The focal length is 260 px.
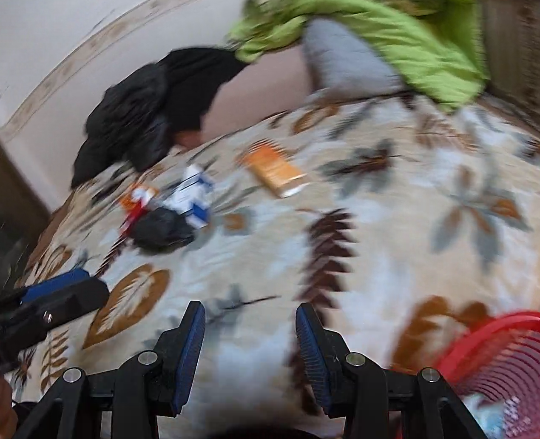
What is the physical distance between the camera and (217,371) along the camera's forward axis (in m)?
0.21

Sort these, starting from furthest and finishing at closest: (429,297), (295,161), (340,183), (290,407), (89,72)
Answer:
(89,72), (295,161), (340,183), (429,297), (290,407)

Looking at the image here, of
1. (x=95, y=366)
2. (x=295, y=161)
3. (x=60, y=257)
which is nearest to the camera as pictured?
(x=95, y=366)

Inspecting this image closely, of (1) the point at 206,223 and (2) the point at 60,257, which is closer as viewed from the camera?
(1) the point at 206,223

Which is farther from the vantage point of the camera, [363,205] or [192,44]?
[192,44]

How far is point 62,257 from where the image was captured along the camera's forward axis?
1.578 ft

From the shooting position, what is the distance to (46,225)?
0.96 meters

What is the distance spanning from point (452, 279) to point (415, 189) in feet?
0.45

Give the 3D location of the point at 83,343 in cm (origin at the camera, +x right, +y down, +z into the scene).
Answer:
(-25.7, 16.7, 26.2)

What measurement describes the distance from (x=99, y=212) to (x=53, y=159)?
0.75m

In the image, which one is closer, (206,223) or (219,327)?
(219,327)

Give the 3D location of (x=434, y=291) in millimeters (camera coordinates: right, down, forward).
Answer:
(150, 60, 195)

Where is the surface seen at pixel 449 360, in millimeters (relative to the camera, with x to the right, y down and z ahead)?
(136, 99, 138)

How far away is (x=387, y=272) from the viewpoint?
22.5 cm

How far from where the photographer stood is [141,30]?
0.73 metres

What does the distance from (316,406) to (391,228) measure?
0.19 meters

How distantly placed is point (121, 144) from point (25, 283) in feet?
1.68

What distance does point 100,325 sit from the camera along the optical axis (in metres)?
0.28

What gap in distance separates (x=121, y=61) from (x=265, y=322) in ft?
3.57

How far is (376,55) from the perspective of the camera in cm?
52.9

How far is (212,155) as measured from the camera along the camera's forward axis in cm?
60.4

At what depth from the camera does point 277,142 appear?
1.758 ft

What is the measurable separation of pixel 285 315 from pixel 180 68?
2.757 ft
